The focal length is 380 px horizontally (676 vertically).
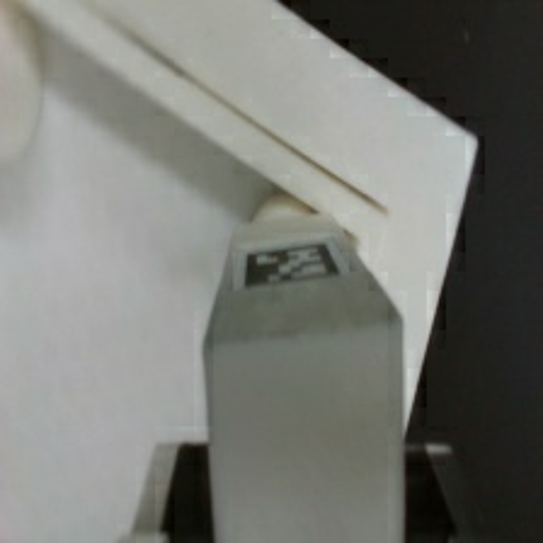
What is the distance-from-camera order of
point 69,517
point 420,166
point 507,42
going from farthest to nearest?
point 69,517
point 507,42
point 420,166

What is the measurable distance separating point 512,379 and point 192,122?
132 mm

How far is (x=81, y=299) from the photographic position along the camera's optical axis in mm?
156

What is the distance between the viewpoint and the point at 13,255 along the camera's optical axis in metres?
0.156

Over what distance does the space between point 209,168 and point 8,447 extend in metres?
0.113

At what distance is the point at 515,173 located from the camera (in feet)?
0.465

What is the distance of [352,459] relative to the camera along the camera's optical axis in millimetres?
62

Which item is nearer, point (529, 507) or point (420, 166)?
point (420, 166)

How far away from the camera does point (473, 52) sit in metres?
0.138

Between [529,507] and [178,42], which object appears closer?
[178,42]

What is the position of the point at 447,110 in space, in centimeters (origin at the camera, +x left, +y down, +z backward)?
(-6.3, -3.2, -14.1)

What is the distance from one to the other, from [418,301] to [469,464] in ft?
0.202

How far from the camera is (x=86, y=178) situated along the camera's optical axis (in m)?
0.150

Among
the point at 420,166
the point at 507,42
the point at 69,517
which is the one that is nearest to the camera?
the point at 420,166

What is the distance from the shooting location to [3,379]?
6.40 inches

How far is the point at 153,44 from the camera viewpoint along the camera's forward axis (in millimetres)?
117

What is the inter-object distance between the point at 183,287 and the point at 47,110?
6.3 cm

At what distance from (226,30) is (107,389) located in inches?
3.89

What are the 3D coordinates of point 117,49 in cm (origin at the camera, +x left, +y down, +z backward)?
(4.8, -3.7, -11.8)

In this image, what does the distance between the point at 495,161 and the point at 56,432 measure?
0.186 m

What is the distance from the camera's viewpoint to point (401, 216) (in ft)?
0.387

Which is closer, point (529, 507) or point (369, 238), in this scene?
point (369, 238)

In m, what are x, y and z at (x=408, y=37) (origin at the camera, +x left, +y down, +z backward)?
(-0.048, -0.047, -0.139)
